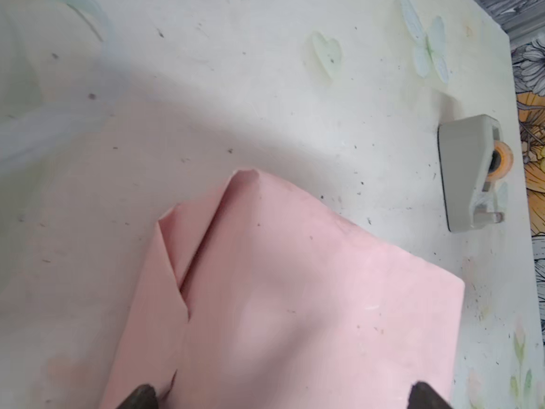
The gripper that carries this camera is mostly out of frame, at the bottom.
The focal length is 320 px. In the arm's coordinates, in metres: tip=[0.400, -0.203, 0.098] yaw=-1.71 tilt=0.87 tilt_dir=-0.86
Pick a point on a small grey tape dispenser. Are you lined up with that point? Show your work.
Small grey tape dispenser: pixel (468, 175)
Where the gripper would land if it went straight down: (176, 353)
Offset right in the picture ≈ 0.302 m
Offset up in the picture ≈ 0.134 m
Picture right, in the arm's axes = (cos(yaw), sin(yaw)) = (cos(-1.71), sin(-1.71)) = (-0.139, -0.990)
Picture up, in the arm's axes = (-sin(yaw), cos(yaw)) = (0.990, -0.139)
Move = offset right * picture right + offset up * picture up = 0.302 * (-0.139, -0.990) + 0.134 * (0.990, -0.139) = (0.091, -0.318) m
New position = tip + move = (0.400, -0.203) + (0.091, -0.318) = (0.491, -0.521) m
Length of the move = sqrt(0.091^2 + (-0.318)^2) = 0.331 m
Lined up (within 0.02 m)? 0.331 >= 0.02, so no
